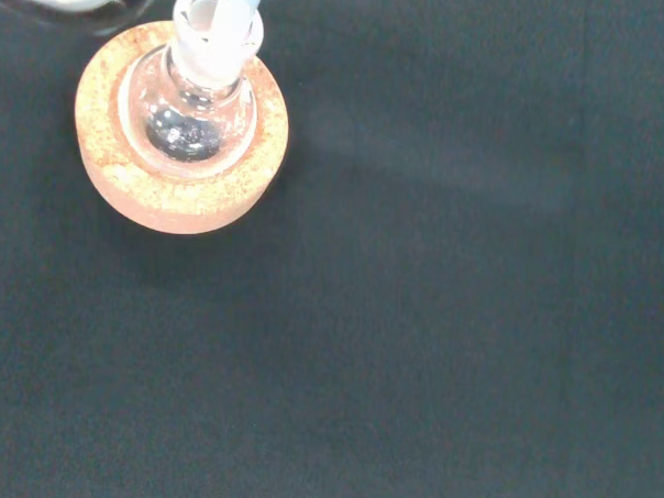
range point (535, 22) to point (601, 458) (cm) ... 22
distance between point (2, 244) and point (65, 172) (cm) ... 4
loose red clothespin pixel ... Loose red clothespin not visible.
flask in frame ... YES.
